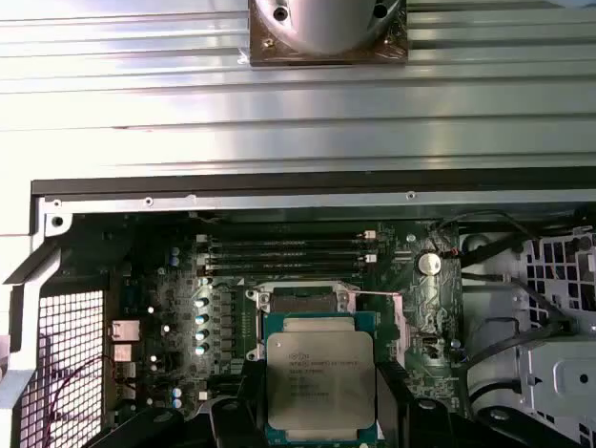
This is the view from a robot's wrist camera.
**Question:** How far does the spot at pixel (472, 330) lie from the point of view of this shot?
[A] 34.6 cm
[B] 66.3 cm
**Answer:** [A]

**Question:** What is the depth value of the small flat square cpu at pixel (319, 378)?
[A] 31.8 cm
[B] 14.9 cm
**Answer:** [B]

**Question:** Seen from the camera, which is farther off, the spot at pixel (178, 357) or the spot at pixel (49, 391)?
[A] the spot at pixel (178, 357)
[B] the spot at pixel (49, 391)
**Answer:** [A]

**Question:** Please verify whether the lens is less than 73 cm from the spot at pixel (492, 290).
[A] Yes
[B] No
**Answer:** [A]

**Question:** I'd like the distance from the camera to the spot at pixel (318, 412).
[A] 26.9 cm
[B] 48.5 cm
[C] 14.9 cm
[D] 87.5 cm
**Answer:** [C]

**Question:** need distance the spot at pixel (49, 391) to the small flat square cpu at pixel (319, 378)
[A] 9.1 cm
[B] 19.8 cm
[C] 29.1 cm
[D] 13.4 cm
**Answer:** [B]

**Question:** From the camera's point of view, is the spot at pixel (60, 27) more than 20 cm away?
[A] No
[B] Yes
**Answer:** [B]

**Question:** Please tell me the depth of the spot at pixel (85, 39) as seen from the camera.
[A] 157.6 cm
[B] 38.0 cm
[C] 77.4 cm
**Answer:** [B]

